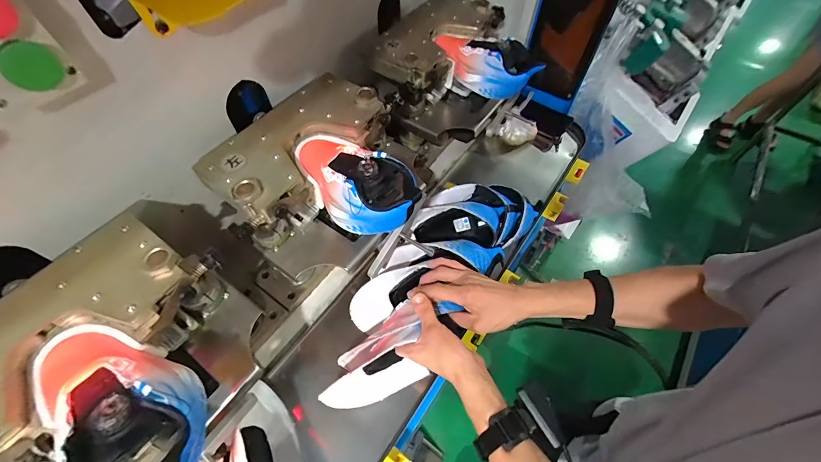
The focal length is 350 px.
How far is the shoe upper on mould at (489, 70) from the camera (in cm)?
67.2
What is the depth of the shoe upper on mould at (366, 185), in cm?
50.9
